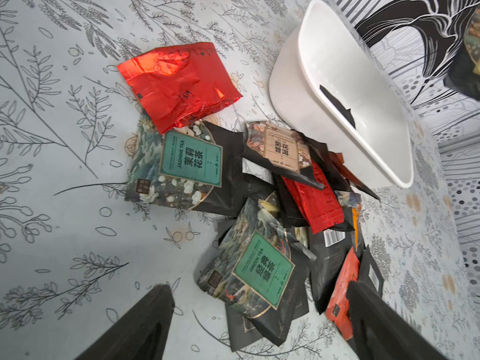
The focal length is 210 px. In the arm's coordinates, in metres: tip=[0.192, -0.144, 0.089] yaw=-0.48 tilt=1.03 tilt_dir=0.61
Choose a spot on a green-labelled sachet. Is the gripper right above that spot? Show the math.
Green-labelled sachet: at (263, 266)
Where the gripper would land: (187, 282)
Gap right in the picture ≈ 0.057 m
Gap up in the picture ≈ 0.009 m
Picture right, in the arm's axes = (cos(yaw), sin(yaw)) = (cos(-0.48), sin(-0.48)) = (0.887, -0.462)
Picture up, in the arm's axes = (-sin(yaw), cos(yaw)) = (0.462, 0.887)
Move = gap right × picture right + gap up × picture up = 0.057 × (0.887, -0.462) + 0.009 × (0.462, 0.887) = (0.055, -0.018) m
New position = tip + move = (0.192, -0.144) + (0.055, -0.018) = (0.247, -0.162) m
Distance to move = √(0.055² + (-0.018)²) = 0.058 m
Lined up (within 0.02 m)? 0.058 ≥ 0.02, so no
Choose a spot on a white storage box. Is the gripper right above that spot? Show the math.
White storage box: at (342, 79)
Where the gripper would land: (187, 282)
Gap right in the picture ≈ 0.208 m
Gap up in the picture ≈ 0.271 m
Picture right, in the arm's axes = (cos(yaw), sin(yaw)) = (cos(-0.48), sin(-0.48)) = (0.887, -0.462)
Picture up, in the arm's axes = (-sin(yaw), cos(yaw)) = (0.462, 0.887)
Move = gap right × picture right + gap up × picture up = 0.208 × (0.887, -0.462) + 0.271 × (0.462, 0.887) = (0.310, 0.144) m
New position = tip + move = (0.192, -0.144) + (0.310, 0.144) = (0.502, 0.000) m
Distance to move = √(0.310² + 0.144²) = 0.342 m
Lined up (within 0.02 m)? 0.342 ≥ 0.02, so no
